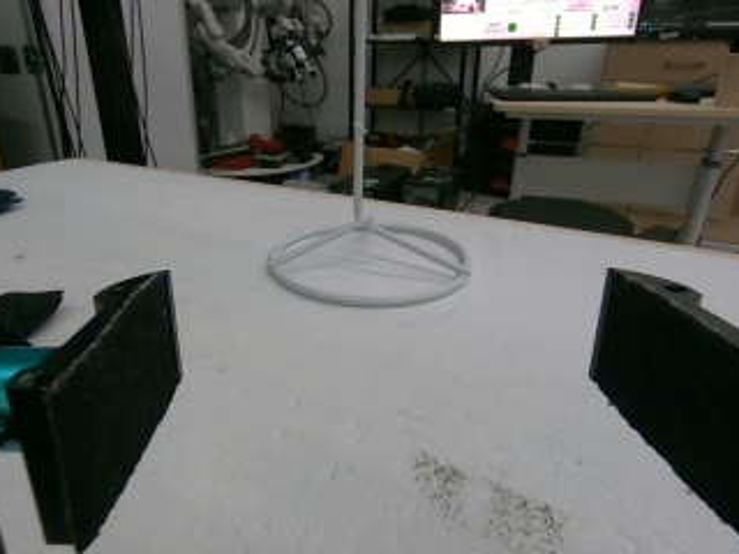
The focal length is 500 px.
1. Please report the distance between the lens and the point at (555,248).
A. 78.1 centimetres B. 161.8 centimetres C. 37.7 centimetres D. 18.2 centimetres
C
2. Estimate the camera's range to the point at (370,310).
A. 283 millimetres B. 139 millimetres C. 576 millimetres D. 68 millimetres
A
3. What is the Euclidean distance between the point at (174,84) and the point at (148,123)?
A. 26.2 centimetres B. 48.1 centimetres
A
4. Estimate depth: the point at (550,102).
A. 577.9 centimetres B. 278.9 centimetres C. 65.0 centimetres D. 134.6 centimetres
D
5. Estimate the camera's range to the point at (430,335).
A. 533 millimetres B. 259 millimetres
B
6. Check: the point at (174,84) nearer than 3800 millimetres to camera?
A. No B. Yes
B
